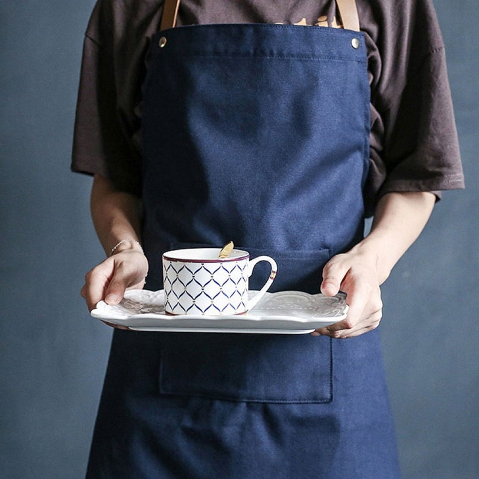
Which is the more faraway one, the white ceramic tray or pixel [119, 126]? pixel [119, 126]
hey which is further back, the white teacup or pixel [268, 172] pixel [268, 172]
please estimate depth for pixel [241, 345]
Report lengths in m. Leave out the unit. 1.26
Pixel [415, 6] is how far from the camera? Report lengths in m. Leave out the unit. 1.31
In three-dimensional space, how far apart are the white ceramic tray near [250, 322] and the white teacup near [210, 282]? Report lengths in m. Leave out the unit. 0.08
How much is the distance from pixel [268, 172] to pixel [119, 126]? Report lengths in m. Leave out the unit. 0.27
